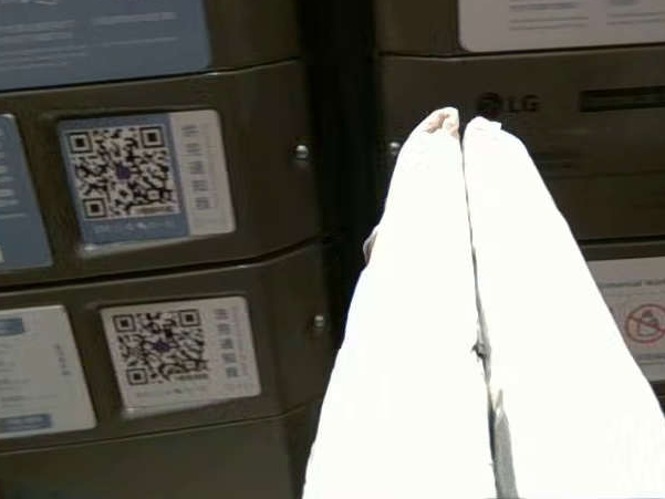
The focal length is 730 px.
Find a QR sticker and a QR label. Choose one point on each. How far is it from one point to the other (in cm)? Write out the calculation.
QR sticker: at (121, 156), depth ~ 46.1 cm
QR label: at (179, 342), depth ~ 51.7 cm
Offset across the image ~ 13.1 cm
Depth offset = 51.7 - 46.1 = 5.6 cm
Distance = sqrt(offset across the image**2 + depth offset**2) = sqrt(13.1**2 + 5.6**2) = 14.2 cm
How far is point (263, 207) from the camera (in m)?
0.490
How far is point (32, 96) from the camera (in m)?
0.437
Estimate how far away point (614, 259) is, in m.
0.502
